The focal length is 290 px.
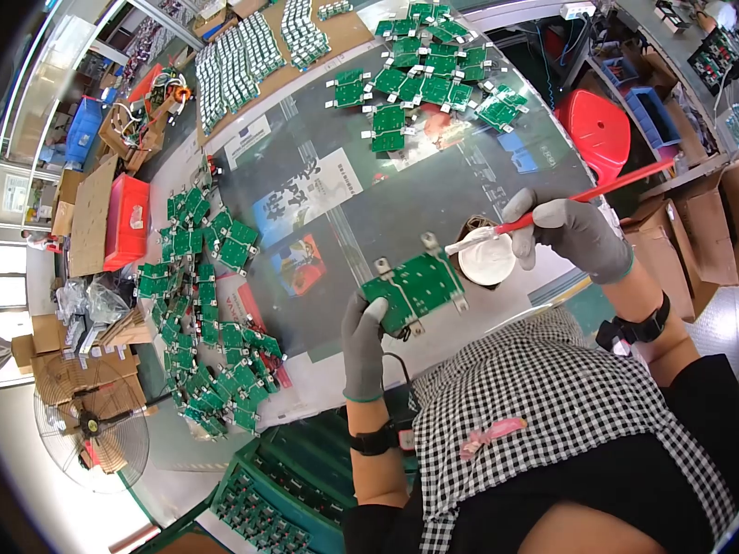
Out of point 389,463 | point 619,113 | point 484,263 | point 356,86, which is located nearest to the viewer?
point 389,463

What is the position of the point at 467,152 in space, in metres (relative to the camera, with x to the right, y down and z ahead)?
(0.201, -0.258, 0.525)

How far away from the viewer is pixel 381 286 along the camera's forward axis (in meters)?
0.36

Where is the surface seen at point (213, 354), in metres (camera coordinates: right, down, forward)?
(-0.469, 0.235, 0.739)

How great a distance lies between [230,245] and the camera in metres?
0.65

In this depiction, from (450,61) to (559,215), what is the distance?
53.6 cm

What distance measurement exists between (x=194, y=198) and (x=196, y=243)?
13.6 centimetres

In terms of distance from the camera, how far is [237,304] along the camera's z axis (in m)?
0.70

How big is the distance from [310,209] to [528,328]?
1.661 ft

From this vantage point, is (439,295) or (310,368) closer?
(439,295)

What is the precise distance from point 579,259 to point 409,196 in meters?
0.39

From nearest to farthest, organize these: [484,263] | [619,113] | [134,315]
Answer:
[484,263], [619,113], [134,315]

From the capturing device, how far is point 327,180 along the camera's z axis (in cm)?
61.3

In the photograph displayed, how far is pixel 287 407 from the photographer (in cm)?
65.9

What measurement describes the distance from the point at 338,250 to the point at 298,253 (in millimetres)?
98

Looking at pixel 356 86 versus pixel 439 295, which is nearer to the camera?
pixel 439 295

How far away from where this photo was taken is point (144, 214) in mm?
803

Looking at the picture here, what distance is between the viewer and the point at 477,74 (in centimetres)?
48.1

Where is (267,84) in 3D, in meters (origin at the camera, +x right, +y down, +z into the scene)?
(-0.307, -0.545, 0.642)

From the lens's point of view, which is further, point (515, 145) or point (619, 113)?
point (619, 113)

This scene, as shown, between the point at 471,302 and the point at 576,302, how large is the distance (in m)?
0.96

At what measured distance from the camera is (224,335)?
2.237 ft

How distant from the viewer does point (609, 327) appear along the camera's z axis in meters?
0.25
